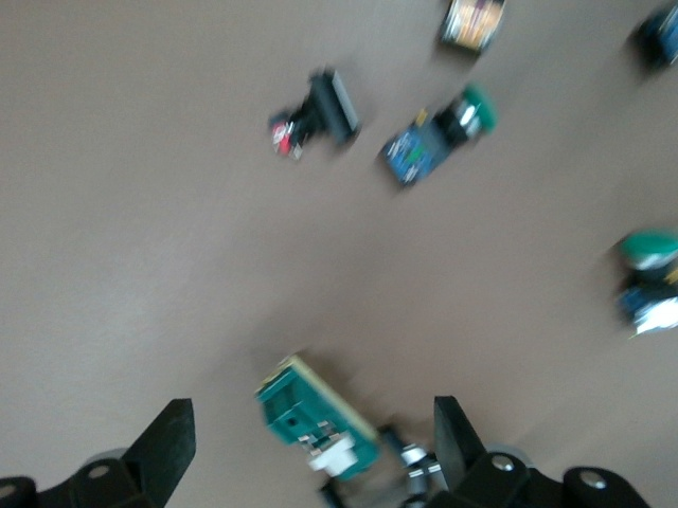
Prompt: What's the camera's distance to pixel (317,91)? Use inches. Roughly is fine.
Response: 11 inches.

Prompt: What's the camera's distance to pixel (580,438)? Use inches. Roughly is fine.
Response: 16 inches.

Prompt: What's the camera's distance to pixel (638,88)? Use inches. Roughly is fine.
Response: 12 inches.

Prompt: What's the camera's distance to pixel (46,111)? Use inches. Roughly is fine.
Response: 12 inches.

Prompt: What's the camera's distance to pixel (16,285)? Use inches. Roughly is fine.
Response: 14 inches.

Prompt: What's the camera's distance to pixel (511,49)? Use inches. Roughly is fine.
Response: 12 inches.

